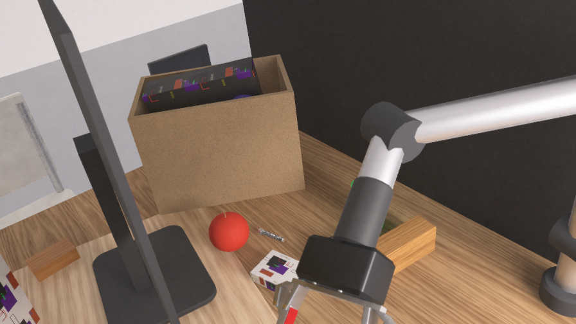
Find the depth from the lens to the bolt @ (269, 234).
Close to 86.2cm.
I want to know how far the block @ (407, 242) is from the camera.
74.4cm.
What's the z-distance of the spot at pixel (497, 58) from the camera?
That's 67.3cm.
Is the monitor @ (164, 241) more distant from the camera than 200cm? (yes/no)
No.
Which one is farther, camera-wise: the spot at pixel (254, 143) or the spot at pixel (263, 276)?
The spot at pixel (254, 143) lies farther out.
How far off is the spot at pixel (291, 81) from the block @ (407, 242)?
Straight line: 52.5cm.
